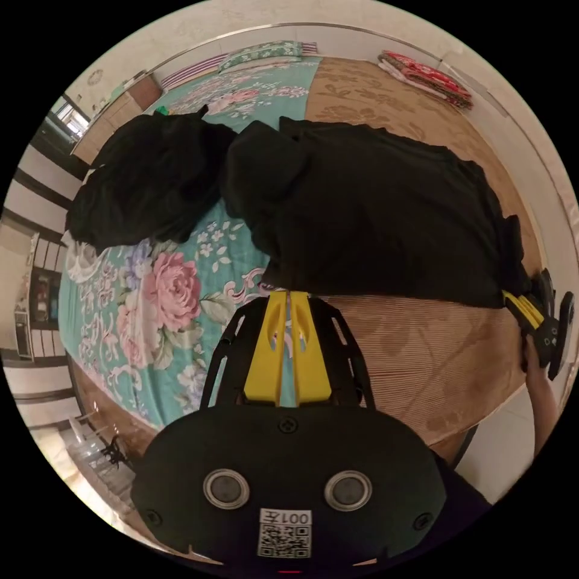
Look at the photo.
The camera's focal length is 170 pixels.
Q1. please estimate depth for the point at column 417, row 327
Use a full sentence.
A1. Along the camera's viewing axis, the point at column 417, row 327 is 21.3 centimetres out.

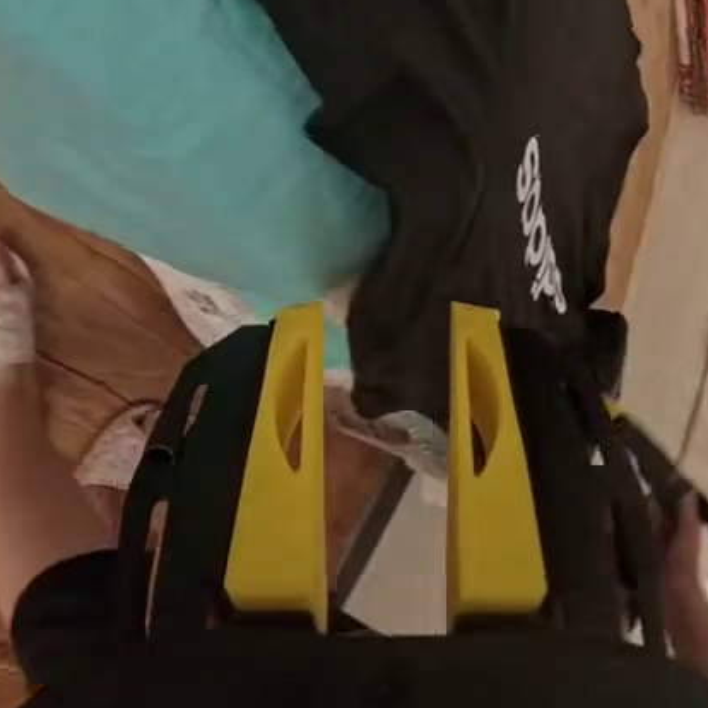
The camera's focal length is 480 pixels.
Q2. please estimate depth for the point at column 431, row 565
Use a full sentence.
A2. Along the camera's viewing axis, the point at column 431, row 565 is 147.4 centimetres out.

